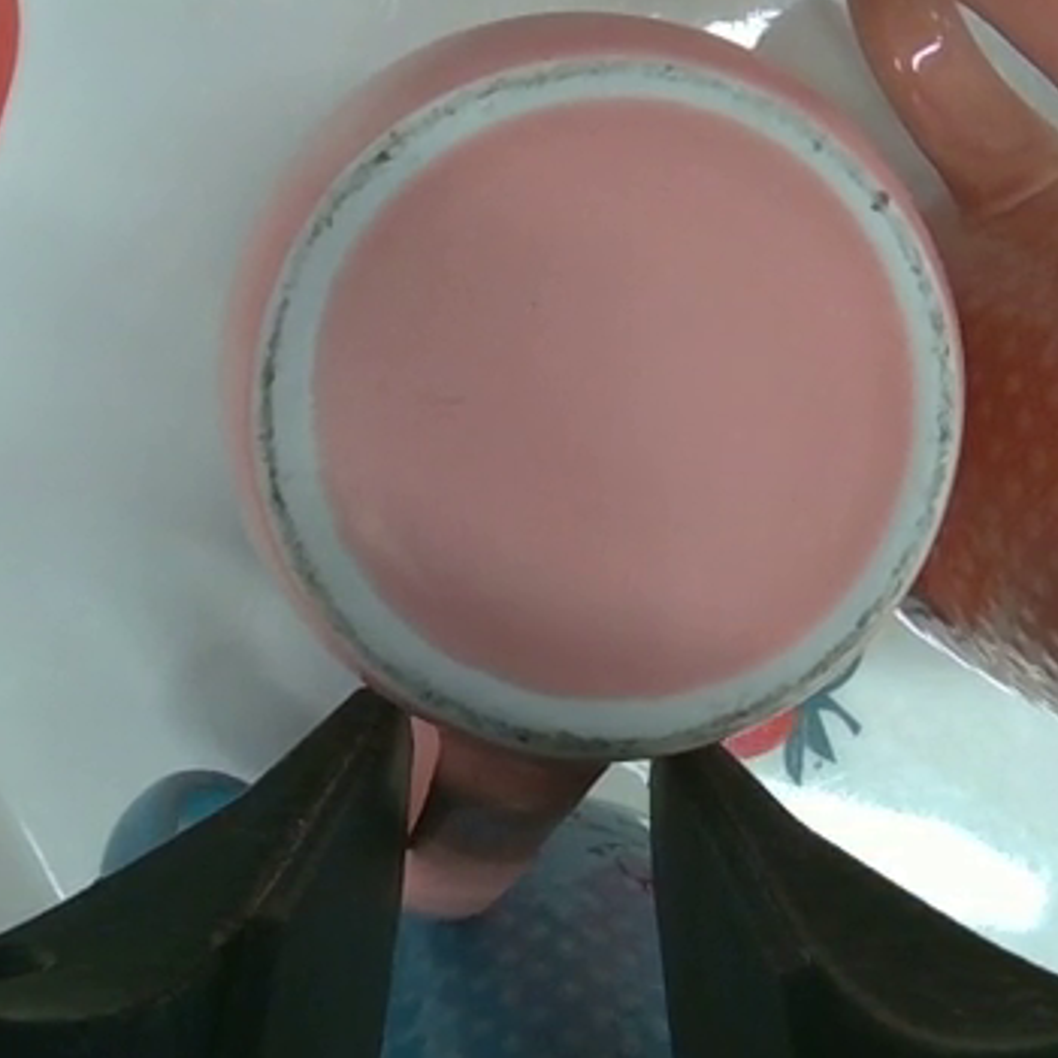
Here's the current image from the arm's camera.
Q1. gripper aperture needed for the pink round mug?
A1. ~58 mm

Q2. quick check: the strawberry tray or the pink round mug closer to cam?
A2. the pink round mug

